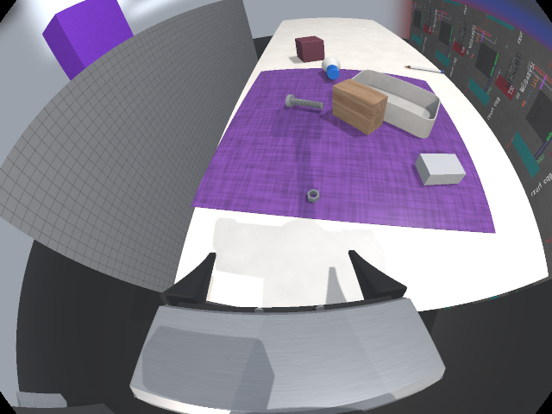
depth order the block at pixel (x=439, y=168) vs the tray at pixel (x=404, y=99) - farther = The tray
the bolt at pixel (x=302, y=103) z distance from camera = 311 mm
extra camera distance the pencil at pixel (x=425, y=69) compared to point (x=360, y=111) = 117 mm
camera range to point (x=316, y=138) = 281 mm
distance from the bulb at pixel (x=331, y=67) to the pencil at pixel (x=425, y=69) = 312 mm
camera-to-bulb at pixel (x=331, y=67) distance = 337 mm
